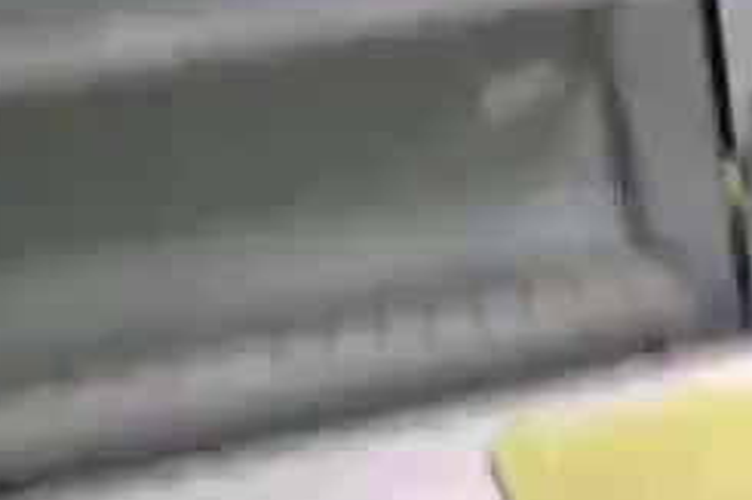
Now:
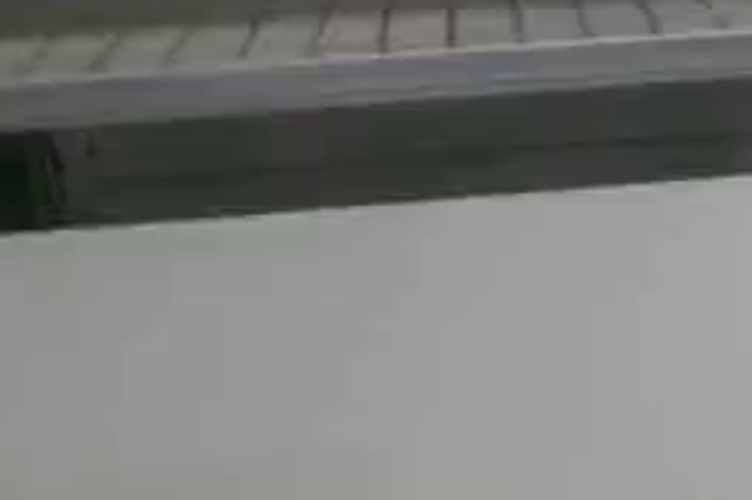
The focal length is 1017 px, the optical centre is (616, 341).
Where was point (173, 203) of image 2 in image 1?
out of view
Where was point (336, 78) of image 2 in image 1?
[233, 396]
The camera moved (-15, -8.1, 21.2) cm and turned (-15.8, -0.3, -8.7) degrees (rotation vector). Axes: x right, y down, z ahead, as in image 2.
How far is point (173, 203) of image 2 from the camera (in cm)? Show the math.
Same point in image 1: out of view, so can't triangulate
Estimated depth ≈ 116.6 cm
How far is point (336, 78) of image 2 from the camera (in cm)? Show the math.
Same point in image 1: (233, 396)
Lens distortion: small
Corrected for the turn = (233, 396) rotated by (15.8, 0.3, 8.7) degrees = (245, 52)
Disparity in x = 245 - 336 = -91 px
Pixels from centre = 245 - 616 = -371 px
Depth = (focal length · move right - pixels from centre · move ahead) / disparity = (1017 · (-15) - (-371) · 21.2) / (-91) = (-15255 - (-7865.2)) / (-91) = -7389.8 / (-91) = 81.2 cm
